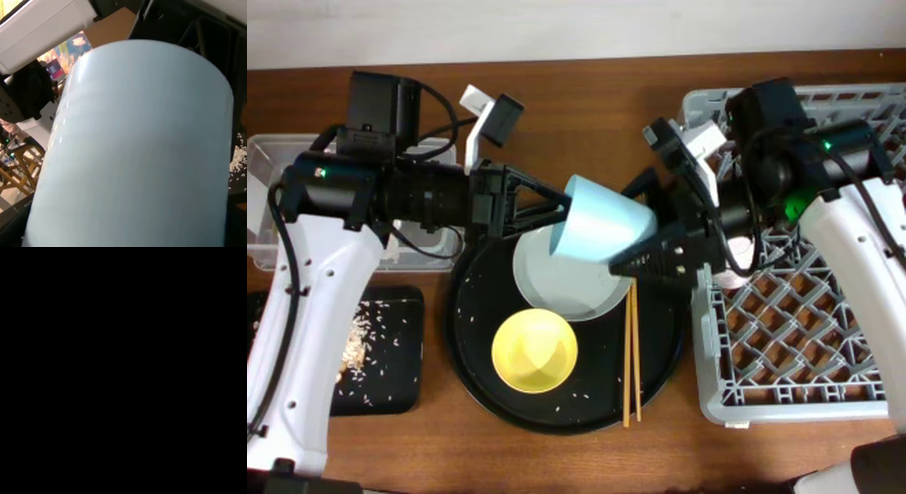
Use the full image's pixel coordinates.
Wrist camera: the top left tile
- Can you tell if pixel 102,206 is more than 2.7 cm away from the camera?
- yes
